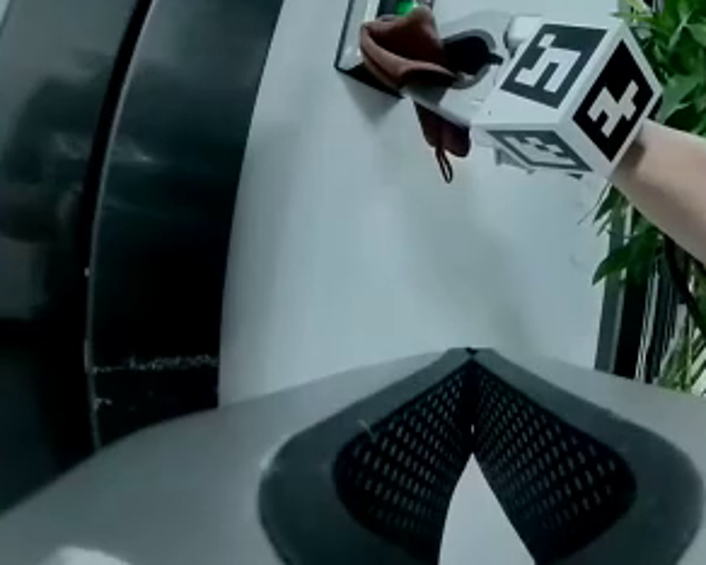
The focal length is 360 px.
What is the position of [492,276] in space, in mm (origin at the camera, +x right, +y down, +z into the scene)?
(197, -3, 508)

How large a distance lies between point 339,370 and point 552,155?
10.96 inches

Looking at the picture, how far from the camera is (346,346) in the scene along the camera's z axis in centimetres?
37.1

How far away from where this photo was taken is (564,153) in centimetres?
16.5

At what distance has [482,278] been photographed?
0.494m

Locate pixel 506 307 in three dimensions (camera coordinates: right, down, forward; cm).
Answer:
(23.6, 4.8, 55.1)

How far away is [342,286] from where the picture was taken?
0.355 m

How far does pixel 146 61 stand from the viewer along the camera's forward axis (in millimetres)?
193

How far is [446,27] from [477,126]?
0.415 ft

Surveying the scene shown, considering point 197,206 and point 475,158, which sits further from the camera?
point 475,158

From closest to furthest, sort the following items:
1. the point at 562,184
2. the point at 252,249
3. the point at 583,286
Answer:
the point at 252,249
the point at 562,184
the point at 583,286

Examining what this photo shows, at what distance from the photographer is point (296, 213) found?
1.023 ft

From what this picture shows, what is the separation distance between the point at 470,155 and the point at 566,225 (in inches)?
14.74

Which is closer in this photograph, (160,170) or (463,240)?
(160,170)

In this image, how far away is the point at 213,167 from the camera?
232 mm

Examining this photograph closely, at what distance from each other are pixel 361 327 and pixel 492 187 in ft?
0.876

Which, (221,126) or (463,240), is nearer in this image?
(221,126)

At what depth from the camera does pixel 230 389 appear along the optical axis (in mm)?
309

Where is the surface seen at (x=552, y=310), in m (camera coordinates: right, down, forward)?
(0.389, 0.073, 0.671)

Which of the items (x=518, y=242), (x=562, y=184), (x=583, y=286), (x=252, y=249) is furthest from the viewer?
(x=583, y=286)

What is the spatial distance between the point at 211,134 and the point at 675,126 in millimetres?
616

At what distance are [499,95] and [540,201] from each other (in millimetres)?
464

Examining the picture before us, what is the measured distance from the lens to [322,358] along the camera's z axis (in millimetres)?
357
